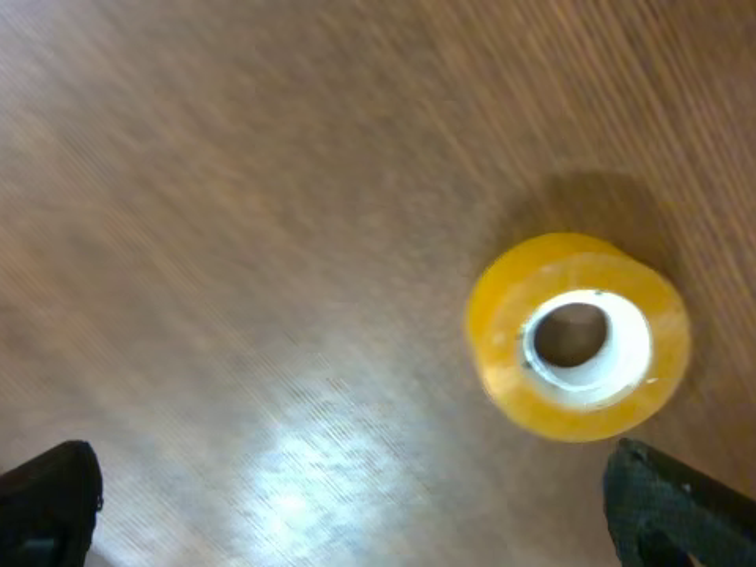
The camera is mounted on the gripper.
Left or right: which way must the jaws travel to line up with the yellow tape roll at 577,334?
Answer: Right.
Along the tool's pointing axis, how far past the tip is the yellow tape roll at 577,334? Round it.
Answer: 6 cm ahead.
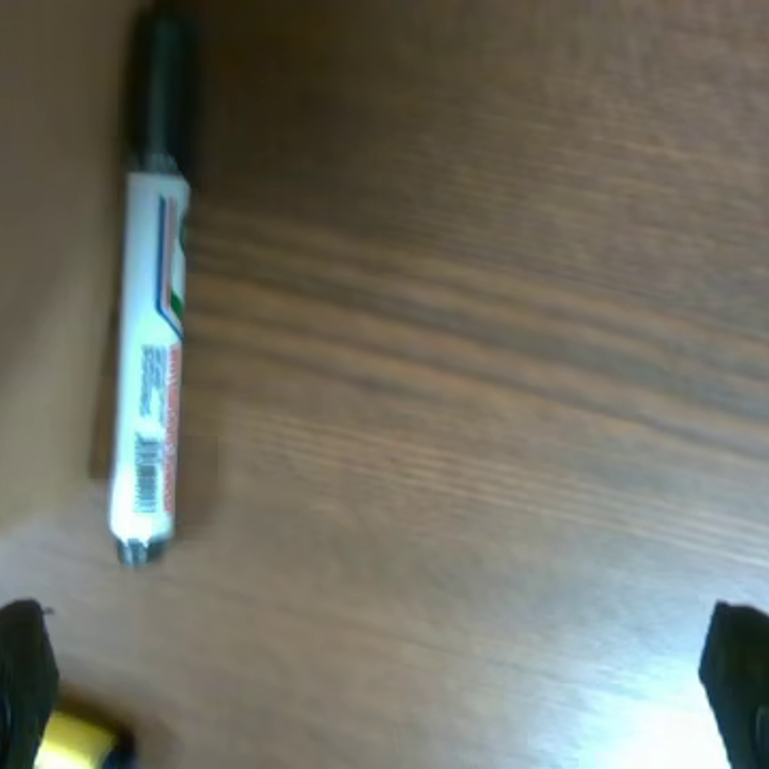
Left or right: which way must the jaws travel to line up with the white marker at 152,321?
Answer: Left.
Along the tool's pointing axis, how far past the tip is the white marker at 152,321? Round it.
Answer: 9 cm ahead.
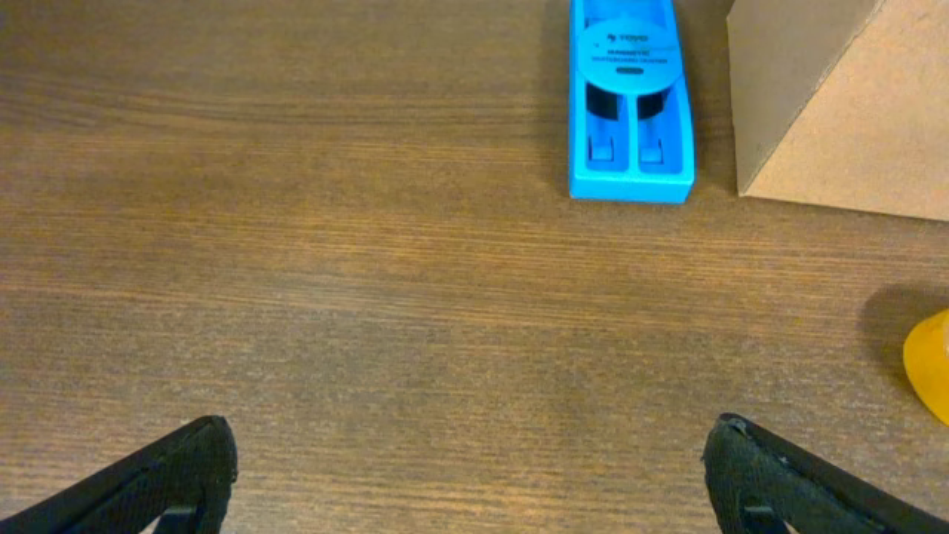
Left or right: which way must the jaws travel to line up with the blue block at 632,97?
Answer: Right.
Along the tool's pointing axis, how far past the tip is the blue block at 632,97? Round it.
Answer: 17 cm ahead.
